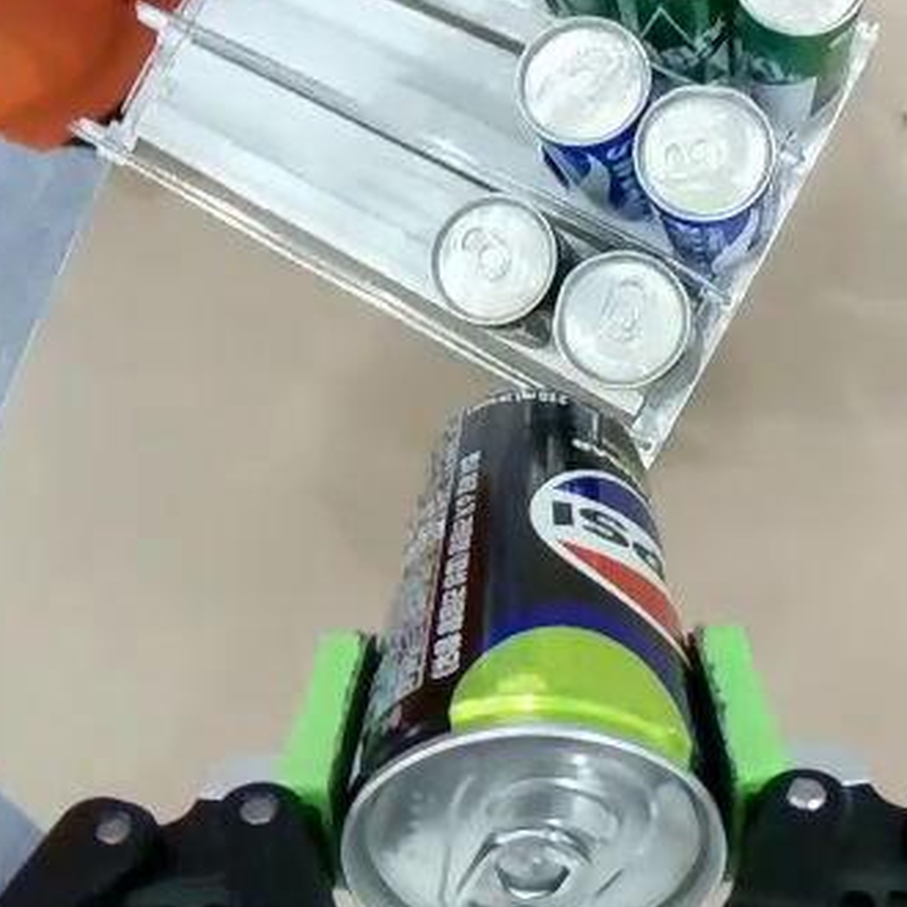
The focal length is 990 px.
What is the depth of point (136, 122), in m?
0.557
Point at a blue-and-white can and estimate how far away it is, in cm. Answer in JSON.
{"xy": [707, 144], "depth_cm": 35.0}
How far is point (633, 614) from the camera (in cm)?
13.0
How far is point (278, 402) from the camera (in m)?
0.532
